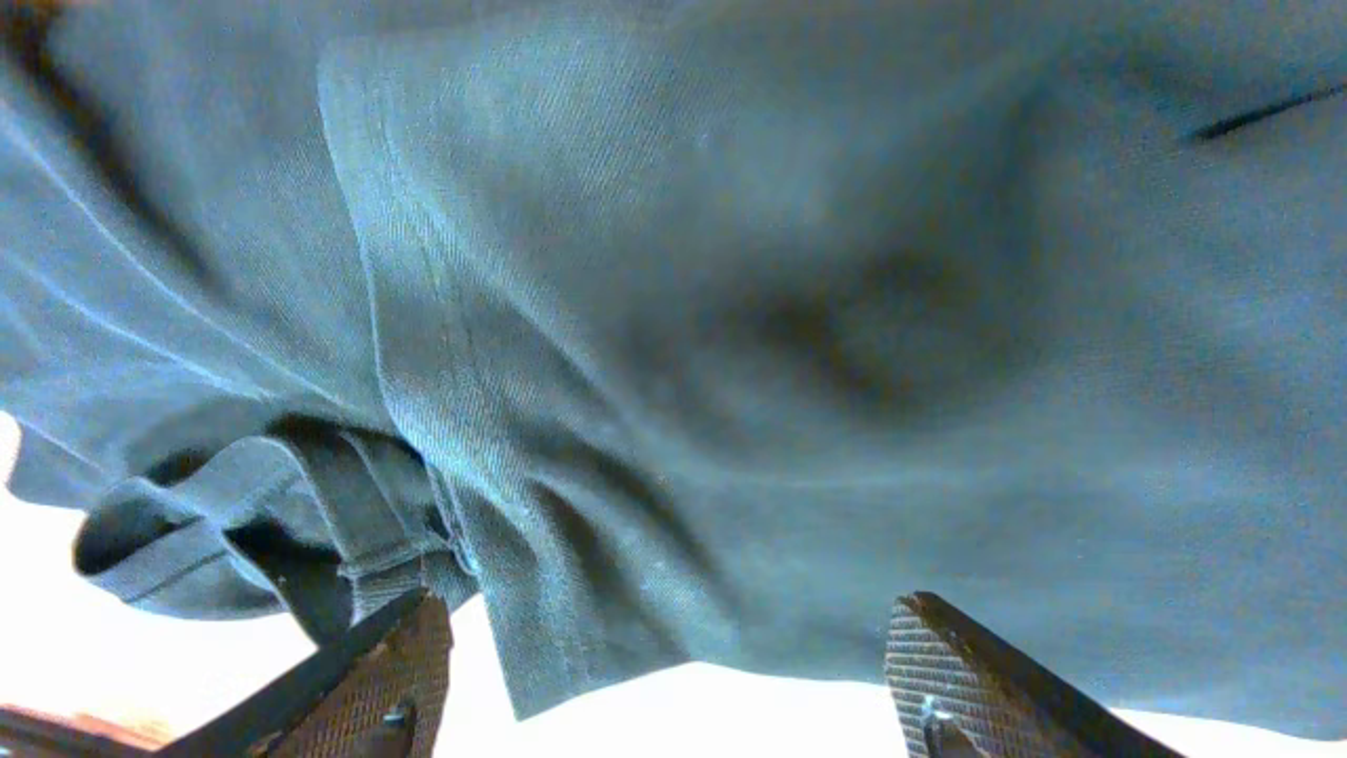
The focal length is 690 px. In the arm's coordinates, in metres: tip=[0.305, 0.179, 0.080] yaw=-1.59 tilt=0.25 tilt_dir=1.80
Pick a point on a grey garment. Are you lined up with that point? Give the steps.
Grey garment: pixel (815, 302)
Spot straight below the gripper: (735, 415)
Error right in the image ≈ 0.014 m
Error up in the image ≈ 0.025 m
Image right, in the arm's axes = (cos(yaw), sin(yaw)) = (cos(-1.59), sin(-1.59)) = (-0.019, -1.000)
Image up, in the arm's axes = (-sin(yaw), cos(yaw)) = (1.000, -0.019)
Move = error right × image right + error up × image up = 0.014 × (-0.019, -1.000) + 0.025 × (1.000, -0.019) = (0.025, -0.014) m
Goal = tip + move = (0.305, 0.179) + (0.025, -0.014) = (0.330, 0.165) m
Length of the move = √(0.025² + (-0.014)²) = 0.029 m
Lined up (within 0.02 m)? 0.029 ≥ 0.02, so no
